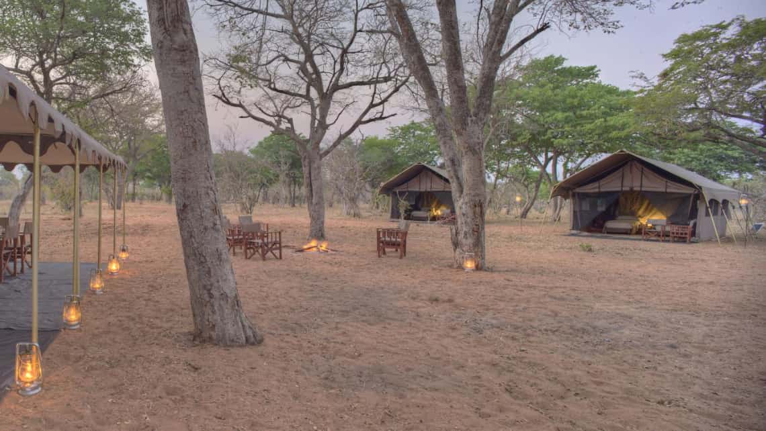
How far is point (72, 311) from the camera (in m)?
4.430
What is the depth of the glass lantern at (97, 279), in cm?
612.1
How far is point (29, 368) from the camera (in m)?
2.971
